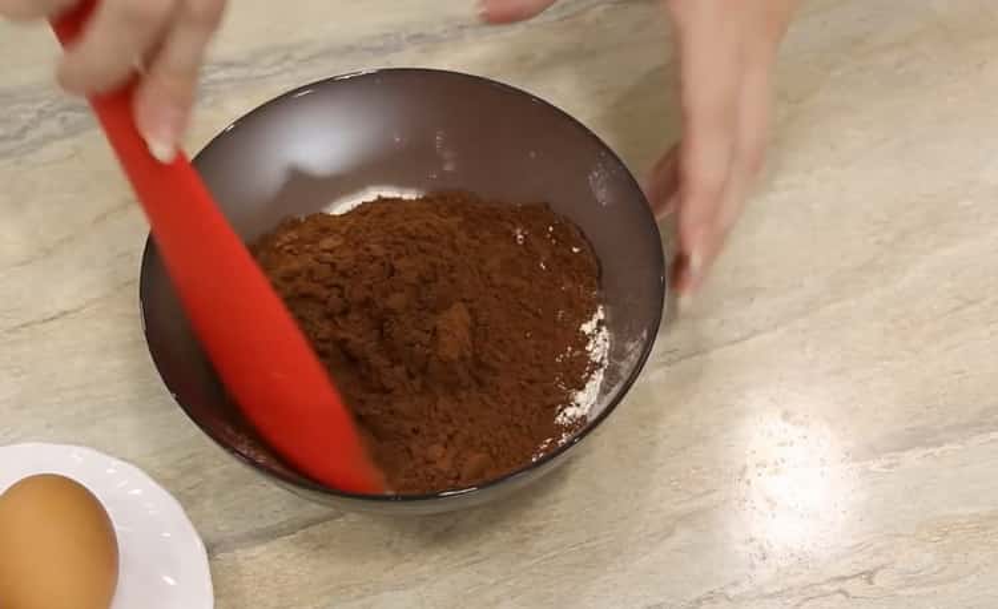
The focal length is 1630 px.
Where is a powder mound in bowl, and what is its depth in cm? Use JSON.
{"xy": [449, 329], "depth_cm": 51.1}
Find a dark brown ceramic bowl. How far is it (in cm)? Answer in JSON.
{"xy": [415, 157], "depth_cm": 56.7}
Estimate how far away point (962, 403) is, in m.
0.541
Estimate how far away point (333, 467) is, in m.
0.489
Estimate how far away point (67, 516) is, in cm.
46.7
